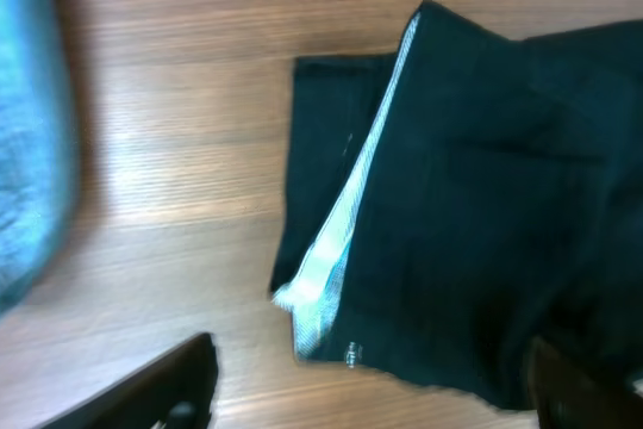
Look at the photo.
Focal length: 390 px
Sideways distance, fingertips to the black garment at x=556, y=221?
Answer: 15.0 centimeters right.
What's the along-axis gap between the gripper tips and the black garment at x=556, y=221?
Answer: 21.4 centimeters.
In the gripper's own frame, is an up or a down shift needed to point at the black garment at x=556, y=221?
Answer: Down.
